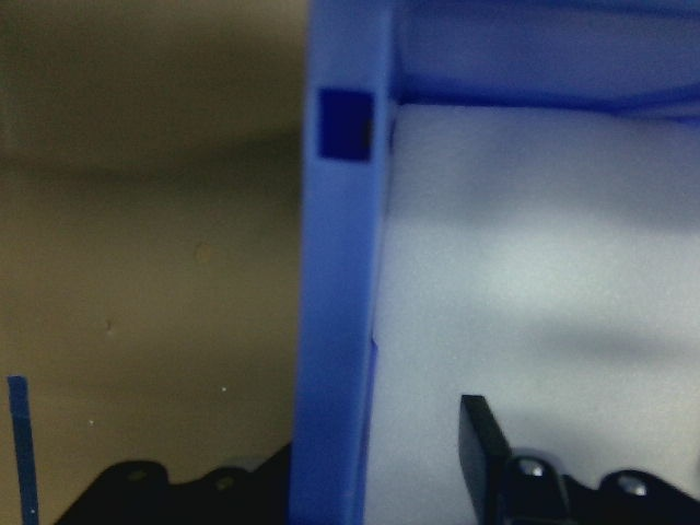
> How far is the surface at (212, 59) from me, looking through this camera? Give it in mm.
208 mm
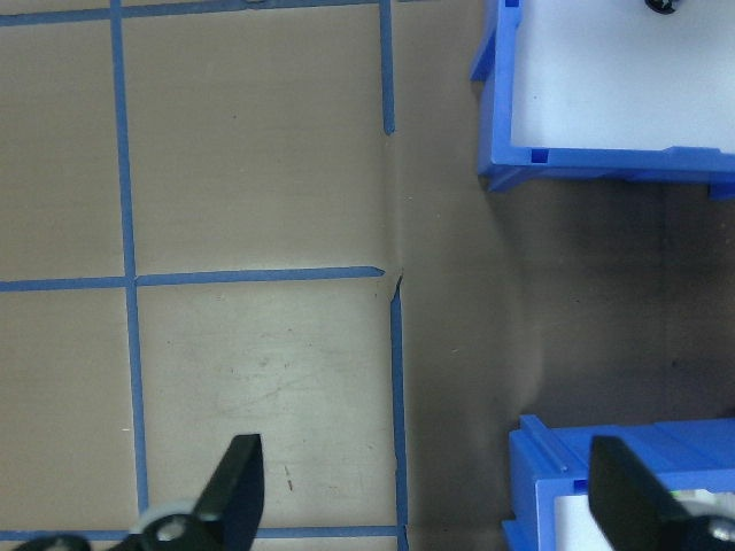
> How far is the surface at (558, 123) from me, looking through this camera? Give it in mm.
421 mm
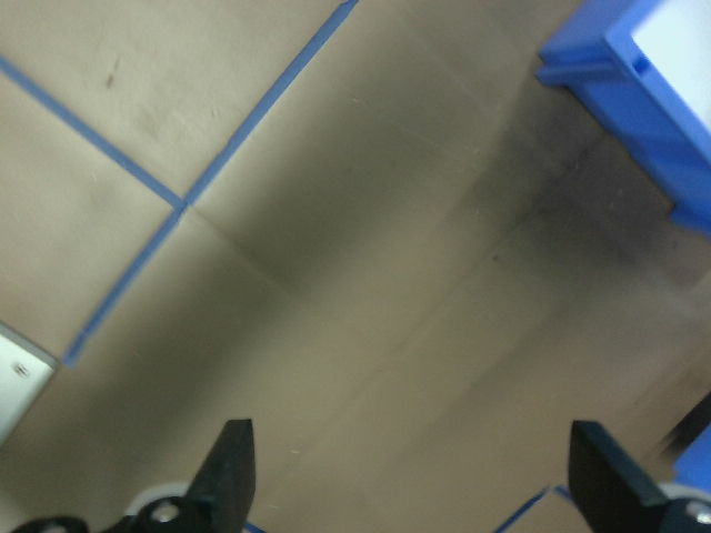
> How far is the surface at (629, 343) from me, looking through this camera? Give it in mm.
507 mm
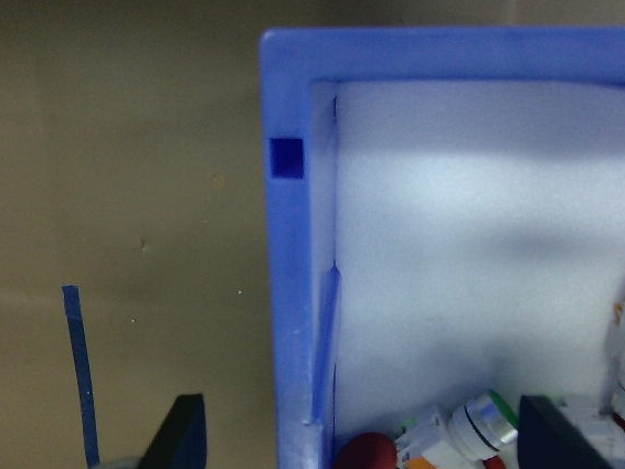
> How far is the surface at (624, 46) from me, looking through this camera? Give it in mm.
110 mm
